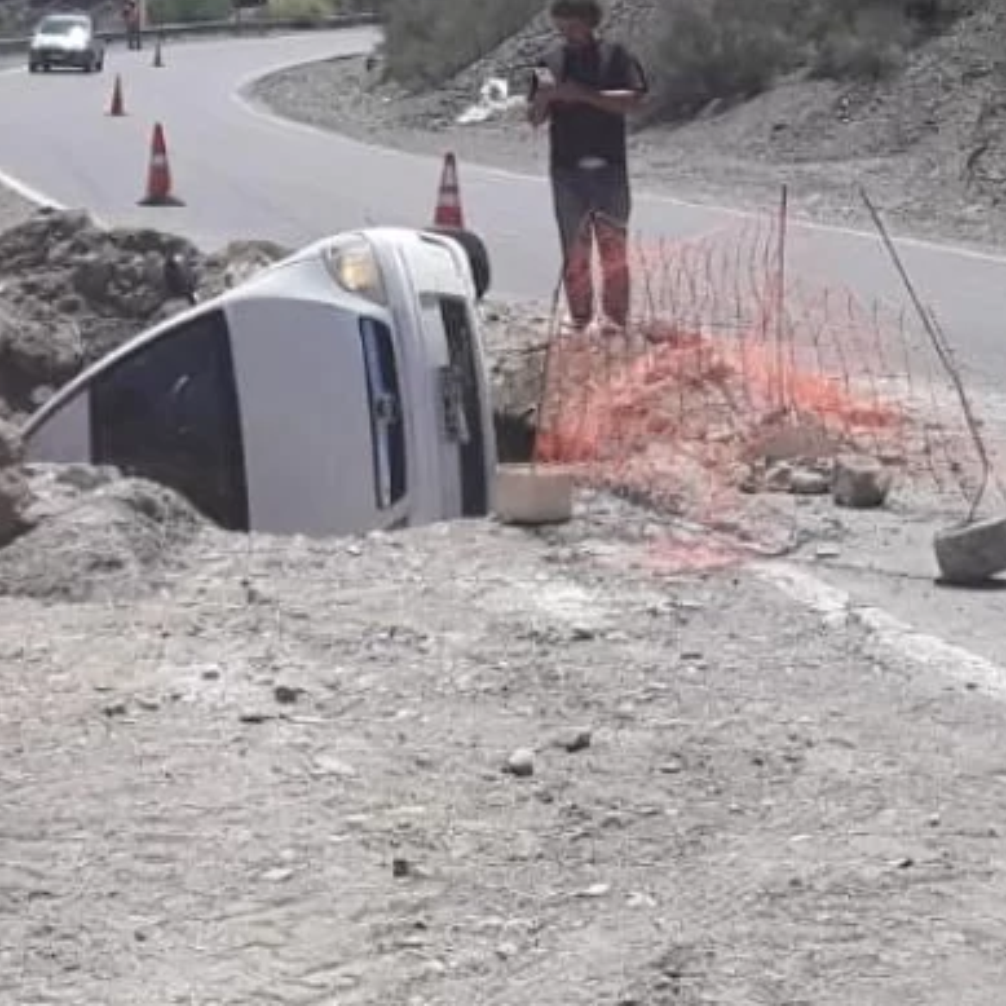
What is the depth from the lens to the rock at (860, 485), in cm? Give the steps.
Edges: (830, 482), (890, 482)
Actual size across the line of sight: about 20.2 cm
Size in pixels = 890 - 830 = 60 px
Focal length: about 2810 px
Distance = focal length * actual size / size in pixels = 2810 * 20.2 / 60 = 946.0 cm
